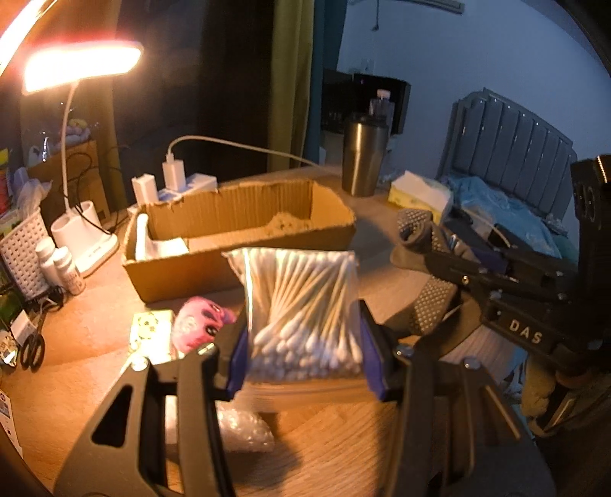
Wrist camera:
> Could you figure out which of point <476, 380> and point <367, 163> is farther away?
point <367, 163>
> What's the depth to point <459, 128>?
about 144.9 cm
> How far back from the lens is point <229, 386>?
about 6.3 cm
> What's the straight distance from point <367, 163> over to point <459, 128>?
about 177.4 cm
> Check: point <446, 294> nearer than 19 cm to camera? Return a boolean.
true
